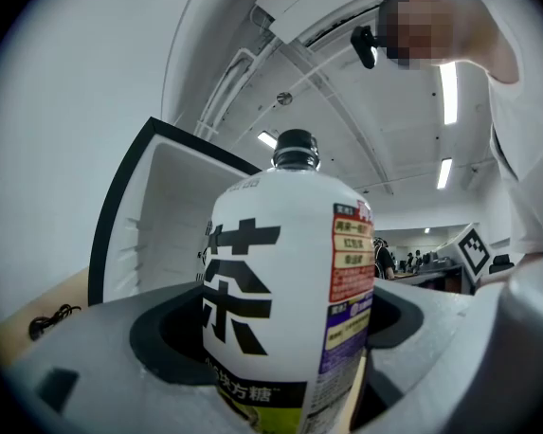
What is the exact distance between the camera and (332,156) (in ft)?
10.92

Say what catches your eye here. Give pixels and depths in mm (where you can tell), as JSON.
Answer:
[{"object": "drink bottle", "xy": [287, 255], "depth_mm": 61}, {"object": "black cable", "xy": [48, 322]}, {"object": "fridge", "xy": [166, 222], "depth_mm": 316}, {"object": "tan tabletop", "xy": [22, 327]}]

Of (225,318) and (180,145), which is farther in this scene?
(180,145)

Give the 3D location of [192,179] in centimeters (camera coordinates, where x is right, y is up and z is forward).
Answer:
(-14.4, 6.7, 24.2)

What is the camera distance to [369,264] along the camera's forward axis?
68mm

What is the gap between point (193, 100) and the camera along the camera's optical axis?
190.5 centimetres

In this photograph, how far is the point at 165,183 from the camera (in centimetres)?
24.3

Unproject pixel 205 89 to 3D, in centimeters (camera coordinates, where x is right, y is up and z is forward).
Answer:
(-121.9, 221.7, 190.1)

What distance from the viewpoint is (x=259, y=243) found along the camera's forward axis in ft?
0.21

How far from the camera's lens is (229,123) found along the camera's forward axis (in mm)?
3077

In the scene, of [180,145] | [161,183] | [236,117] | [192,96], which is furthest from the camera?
[236,117]

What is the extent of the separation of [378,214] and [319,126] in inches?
157.72

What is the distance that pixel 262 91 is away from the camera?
213.9 centimetres

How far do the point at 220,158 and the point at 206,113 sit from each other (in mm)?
2392

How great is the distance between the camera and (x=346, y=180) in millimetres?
4024

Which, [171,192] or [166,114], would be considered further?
[166,114]

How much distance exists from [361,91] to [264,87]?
1.67 metres

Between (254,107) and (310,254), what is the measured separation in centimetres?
337.4
